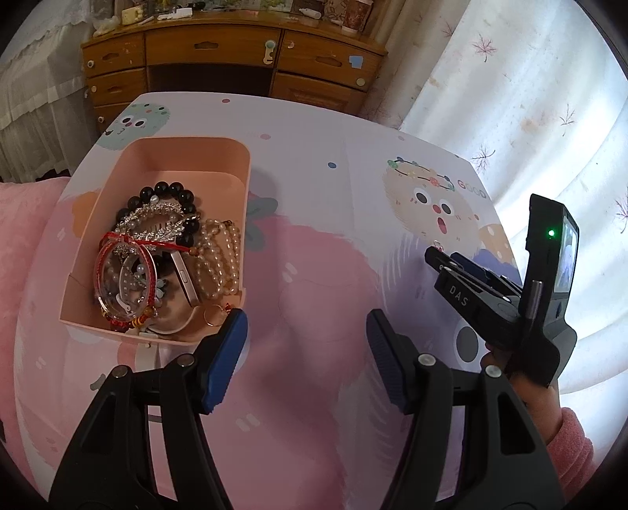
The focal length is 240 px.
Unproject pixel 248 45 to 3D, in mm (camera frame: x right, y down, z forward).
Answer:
(-195, -651, 564)

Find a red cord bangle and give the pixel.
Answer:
[117, 275]

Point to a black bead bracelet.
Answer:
[172,192]

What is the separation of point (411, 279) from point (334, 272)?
84 millimetres

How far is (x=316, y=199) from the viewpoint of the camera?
246mm

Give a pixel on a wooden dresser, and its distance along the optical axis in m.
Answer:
(236, 62), 0.619 m

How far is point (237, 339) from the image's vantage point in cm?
9.8

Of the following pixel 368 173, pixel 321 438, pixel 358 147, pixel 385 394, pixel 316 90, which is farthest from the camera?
pixel 316 90

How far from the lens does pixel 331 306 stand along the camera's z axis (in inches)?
7.60

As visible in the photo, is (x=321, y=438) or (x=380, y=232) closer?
(x=321, y=438)

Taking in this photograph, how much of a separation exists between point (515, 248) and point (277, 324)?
0.412 meters

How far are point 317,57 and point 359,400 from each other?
34.34 inches

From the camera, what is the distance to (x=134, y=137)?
0.233 m

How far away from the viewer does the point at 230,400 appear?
5.46 inches

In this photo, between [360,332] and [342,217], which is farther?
[342,217]

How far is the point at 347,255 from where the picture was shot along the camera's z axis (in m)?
0.221

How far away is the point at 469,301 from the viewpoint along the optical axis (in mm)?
133

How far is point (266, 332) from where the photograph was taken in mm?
171

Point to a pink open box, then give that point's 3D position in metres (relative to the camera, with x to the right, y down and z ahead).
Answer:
(117, 184), at (-0.169, -0.054, 0.160)

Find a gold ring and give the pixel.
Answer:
(214, 316)

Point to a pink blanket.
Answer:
(23, 243)

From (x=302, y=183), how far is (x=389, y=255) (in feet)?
0.392

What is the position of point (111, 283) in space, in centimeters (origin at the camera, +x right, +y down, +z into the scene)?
(-14.7, 2.8, 13.4)
